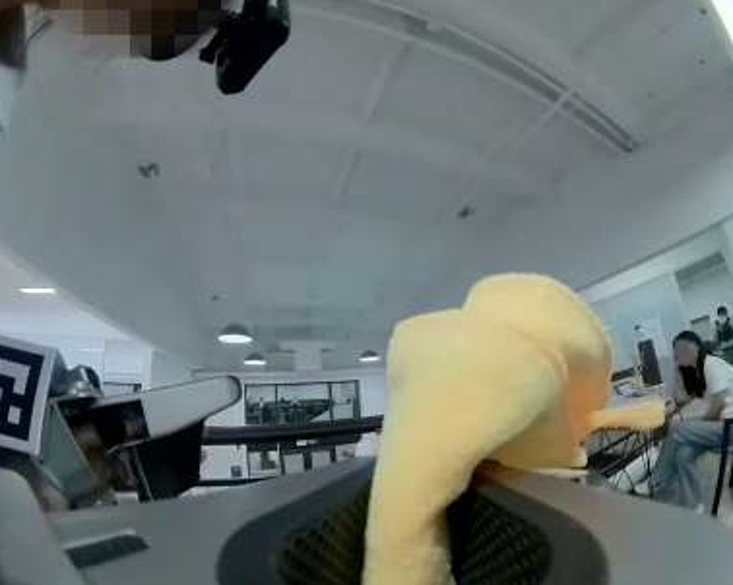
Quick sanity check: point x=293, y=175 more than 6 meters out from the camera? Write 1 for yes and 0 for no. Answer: 0
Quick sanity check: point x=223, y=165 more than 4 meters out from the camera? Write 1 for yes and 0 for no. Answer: 0
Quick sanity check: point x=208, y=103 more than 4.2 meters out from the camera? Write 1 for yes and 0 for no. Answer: 0
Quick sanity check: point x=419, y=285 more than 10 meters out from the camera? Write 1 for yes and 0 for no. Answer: 0
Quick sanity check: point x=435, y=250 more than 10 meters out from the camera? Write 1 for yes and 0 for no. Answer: 0
